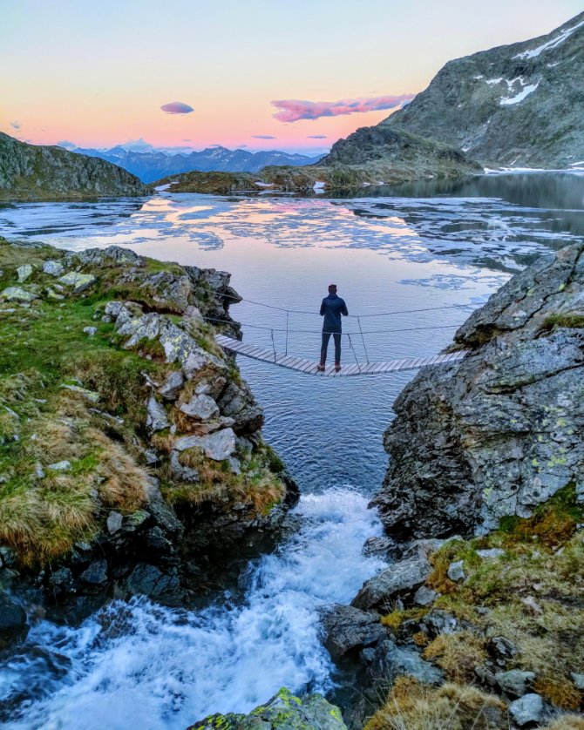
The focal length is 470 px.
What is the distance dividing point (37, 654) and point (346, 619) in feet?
21.4

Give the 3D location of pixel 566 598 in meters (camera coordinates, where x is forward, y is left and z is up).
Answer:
(8.84, -5.13, -4.36)

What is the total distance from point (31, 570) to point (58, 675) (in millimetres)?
2172

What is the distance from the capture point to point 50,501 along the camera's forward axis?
36.1 feet

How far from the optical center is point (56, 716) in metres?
8.59

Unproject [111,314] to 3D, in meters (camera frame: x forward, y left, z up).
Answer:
(19.75, 7.55, 2.13)

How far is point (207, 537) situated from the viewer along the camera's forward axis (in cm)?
1389

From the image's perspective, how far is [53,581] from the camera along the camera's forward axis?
10.3 meters

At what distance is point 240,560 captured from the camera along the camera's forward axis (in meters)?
13.5

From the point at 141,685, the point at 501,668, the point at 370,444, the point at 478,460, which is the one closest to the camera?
the point at 501,668

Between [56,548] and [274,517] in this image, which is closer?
[56,548]

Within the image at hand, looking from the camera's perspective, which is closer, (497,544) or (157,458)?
(497,544)

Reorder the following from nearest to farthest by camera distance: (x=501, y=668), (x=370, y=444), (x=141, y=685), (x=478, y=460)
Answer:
(x=501, y=668) < (x=141, y=685) < (x=478, y=460) < (x=370, y=444)

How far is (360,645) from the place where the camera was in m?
10.1

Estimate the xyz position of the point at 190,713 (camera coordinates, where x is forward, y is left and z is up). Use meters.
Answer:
(9.27, 1.99, -6.82)

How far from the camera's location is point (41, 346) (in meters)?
17.2

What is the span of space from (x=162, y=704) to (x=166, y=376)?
31.7ft

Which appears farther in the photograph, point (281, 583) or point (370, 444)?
point (370, 444)

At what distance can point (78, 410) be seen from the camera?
575 inches

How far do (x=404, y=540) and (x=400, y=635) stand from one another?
548 cm

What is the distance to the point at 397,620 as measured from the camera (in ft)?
33.2

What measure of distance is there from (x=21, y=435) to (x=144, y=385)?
4.40m

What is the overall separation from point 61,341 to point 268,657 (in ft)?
43.0
